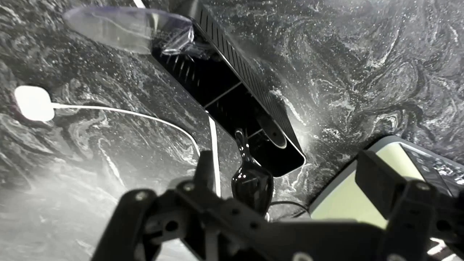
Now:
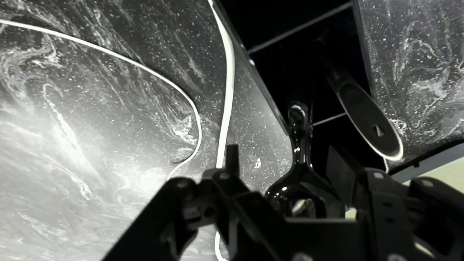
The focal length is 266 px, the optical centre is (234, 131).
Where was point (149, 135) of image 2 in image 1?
[167, 163]
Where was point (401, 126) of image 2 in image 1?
[335, 132]
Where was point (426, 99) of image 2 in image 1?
[342, 112]
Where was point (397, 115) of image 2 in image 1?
[328, 125]
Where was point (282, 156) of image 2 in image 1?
hidden
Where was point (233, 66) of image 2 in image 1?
hidden
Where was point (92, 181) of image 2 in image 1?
hidden
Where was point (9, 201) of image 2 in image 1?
[71, 230]
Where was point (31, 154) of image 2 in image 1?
[89, 189]
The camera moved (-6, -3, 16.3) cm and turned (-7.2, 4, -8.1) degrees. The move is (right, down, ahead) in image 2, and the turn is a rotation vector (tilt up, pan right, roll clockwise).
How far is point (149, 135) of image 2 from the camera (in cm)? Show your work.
Same point in image 1: (167, 163)
Lens distortion: small
With the camera's turn undone = (167, 163) rotated by (7.2, -4, 8.1) degrees = (146, 119)
Disparity in y = 119 - 135 = -16 px
Pixels from centre = 119 - 131 = -12 px
Depth = (focal length · move down - pixels from centre · move ahead) / disparity = (266 · (-3) - (-12) · 16.3) / (-16) = (-798 - (-195.6)) / (-16) = -602.4 / (-16) = 37.6 cm
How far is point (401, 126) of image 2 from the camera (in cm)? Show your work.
Same point in image 1: (335, 132)
Lens distortion: small
With the camera's turn undone = (335, 132) rotated by (7.2, -4, 8.1) degrees = (316, 112)
Disparity in x = 316 - 401 = -85 px
Pixels from centre = 316 - 234 = 82 px
Depth = (focal length · move right - pixels from centre · move ahead) / disparity = (266 · (-6) - 82 · 16.3) / (-85) = (-1596 - 1336.6) / (-85) = -2932.6 / (-85) = 34.5 cm
